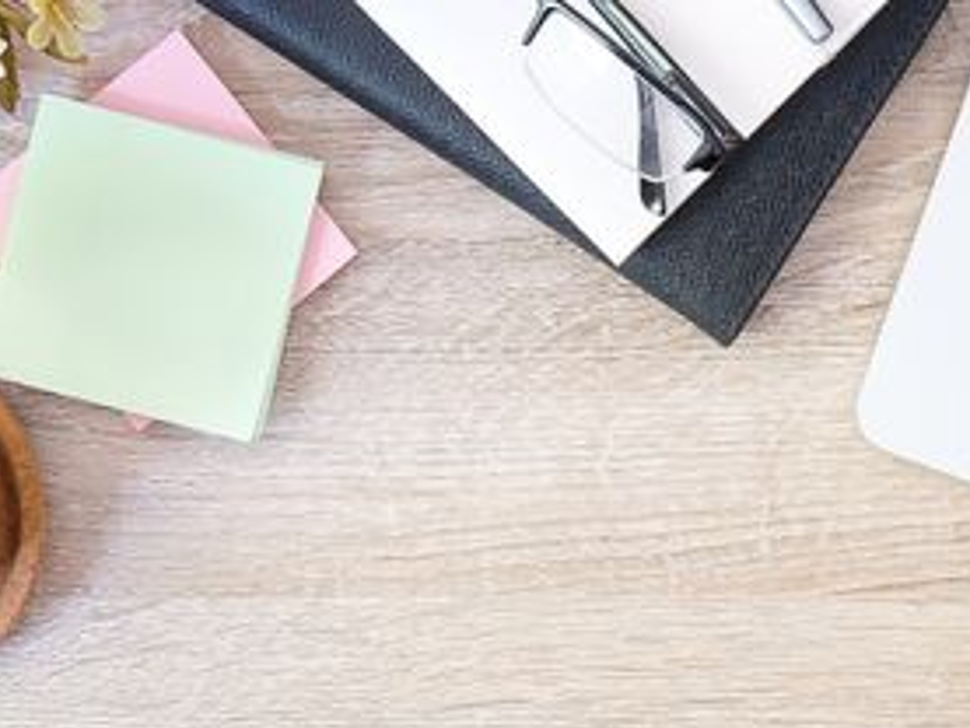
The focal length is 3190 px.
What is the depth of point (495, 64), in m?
0.833
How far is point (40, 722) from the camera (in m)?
0.854
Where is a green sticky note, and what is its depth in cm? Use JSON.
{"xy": [148, 271], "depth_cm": 84.1}
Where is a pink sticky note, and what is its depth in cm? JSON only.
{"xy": [173, 106], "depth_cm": 84.8}
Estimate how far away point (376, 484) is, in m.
0.852
